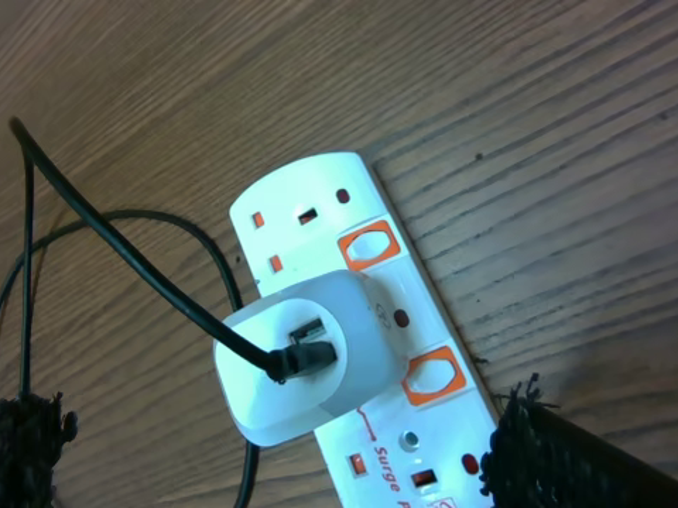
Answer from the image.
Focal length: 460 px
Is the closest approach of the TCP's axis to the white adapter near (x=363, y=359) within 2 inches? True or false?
True.
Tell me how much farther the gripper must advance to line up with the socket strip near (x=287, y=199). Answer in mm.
120 millimetres.
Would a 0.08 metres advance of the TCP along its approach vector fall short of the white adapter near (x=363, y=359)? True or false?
False.
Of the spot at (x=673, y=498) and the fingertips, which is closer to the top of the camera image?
The fingertips.
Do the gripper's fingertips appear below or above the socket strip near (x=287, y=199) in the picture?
Below.
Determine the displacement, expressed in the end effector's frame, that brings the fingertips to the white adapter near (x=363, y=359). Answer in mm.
Right: 26 millimetres / down: 20 millimetres / forward: 47 millimetres.
